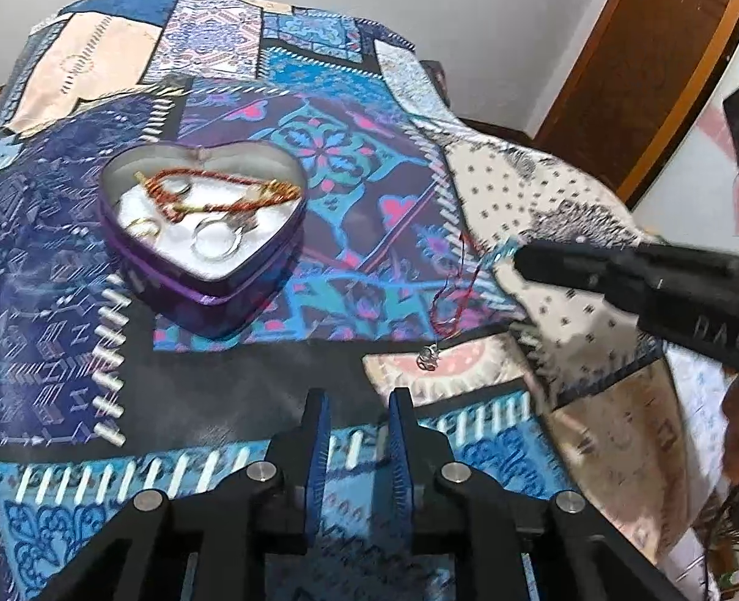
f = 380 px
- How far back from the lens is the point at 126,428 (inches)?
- ~4.1 in.
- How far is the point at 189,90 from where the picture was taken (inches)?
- ~9.6 in.
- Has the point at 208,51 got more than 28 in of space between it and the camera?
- No.
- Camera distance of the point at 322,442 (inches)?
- ~3.7 in.
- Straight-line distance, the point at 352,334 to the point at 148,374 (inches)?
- ~3.4 in.
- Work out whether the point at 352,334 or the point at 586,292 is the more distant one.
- The point at 352,334.
